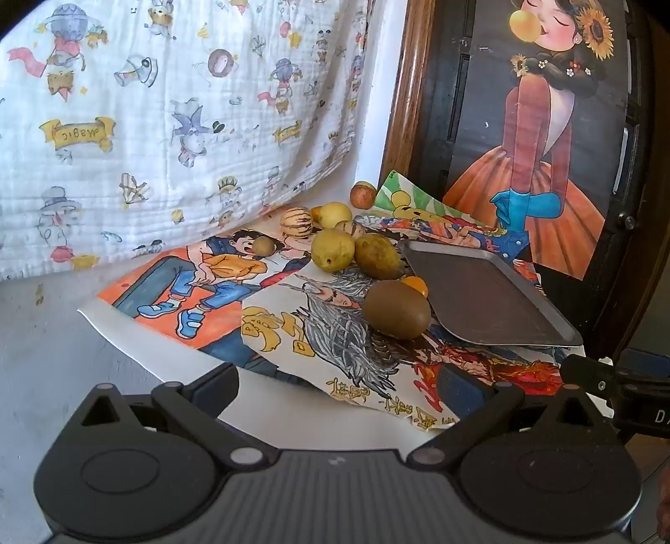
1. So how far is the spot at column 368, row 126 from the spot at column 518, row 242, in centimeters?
50.6 cm
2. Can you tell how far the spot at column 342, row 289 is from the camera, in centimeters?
35.1 cm
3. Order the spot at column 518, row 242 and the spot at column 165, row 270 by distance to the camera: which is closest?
The spot at column 165, row 270
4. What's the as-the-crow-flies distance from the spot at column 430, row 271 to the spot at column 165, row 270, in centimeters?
36.2 cm
